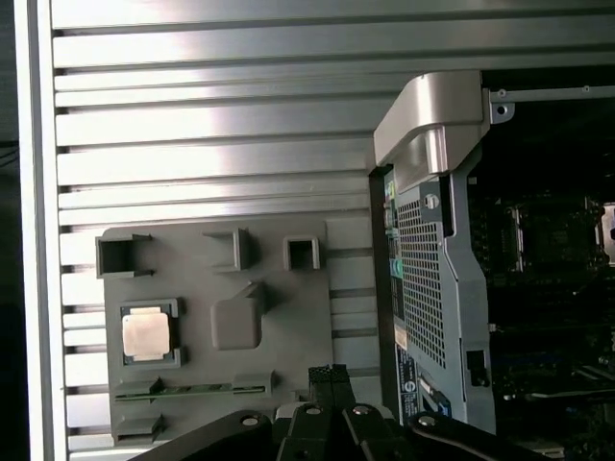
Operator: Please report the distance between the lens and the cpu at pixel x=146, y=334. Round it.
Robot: 35 cm
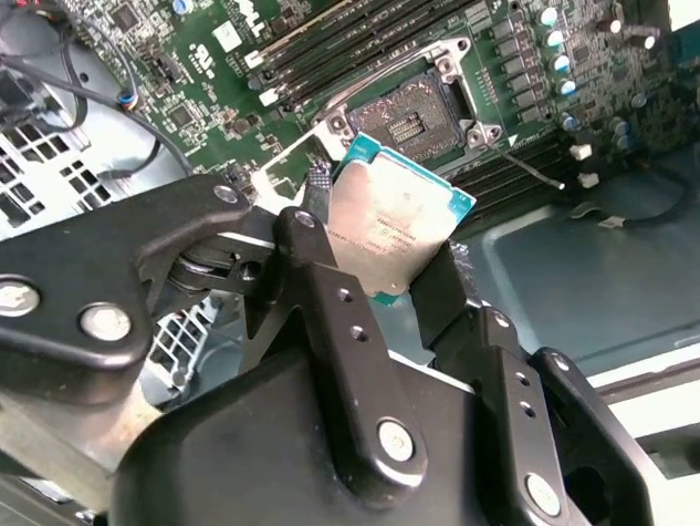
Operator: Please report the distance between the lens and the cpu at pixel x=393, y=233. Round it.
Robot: 15 cm
